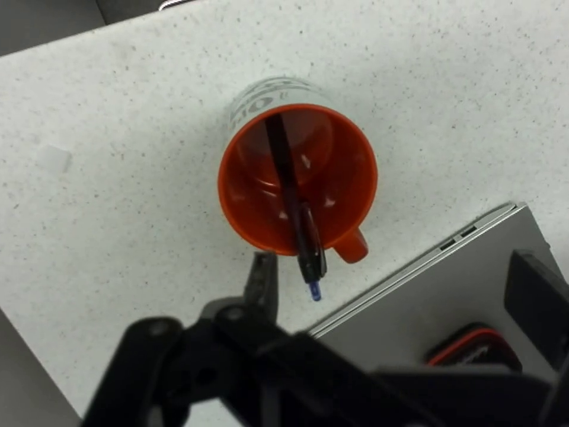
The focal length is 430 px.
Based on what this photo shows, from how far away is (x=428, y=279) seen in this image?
0.350 m

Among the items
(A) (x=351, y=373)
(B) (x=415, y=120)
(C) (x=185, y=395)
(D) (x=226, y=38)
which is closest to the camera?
(A) (x=351, y=373)

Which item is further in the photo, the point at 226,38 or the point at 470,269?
the point at 470,269

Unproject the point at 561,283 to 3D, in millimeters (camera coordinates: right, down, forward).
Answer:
(83, 21, 126)

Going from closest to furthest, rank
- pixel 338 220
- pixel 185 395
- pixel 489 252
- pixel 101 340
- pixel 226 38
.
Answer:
pixel 185 395 < pixel 338 220 < pixel 226 38 < pixel 489 252 < pixel 101 340

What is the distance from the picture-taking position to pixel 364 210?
23.0 centimetres

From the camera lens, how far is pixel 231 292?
361 millimetres

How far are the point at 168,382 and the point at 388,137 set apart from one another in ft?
0.849

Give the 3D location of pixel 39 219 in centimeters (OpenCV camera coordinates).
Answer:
(-17.4, 0.4, 32.0)

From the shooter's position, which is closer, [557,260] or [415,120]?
[415,120]

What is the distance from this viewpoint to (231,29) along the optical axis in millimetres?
278

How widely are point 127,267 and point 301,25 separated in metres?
0.219

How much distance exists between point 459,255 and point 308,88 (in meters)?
0.183

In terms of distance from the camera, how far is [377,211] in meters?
0.340

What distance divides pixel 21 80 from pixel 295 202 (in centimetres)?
19.1

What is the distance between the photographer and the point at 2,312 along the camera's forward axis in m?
0.363

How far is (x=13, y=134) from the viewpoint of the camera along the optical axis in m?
0.295

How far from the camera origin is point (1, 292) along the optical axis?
342 millimetres

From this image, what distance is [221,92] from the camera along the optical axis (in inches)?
11.55

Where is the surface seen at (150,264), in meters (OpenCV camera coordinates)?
(-0.104, 0.040, 0.343)

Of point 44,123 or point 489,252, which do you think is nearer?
point 44,123

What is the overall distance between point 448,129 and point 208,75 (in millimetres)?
175

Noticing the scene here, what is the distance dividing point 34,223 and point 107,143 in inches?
3.26
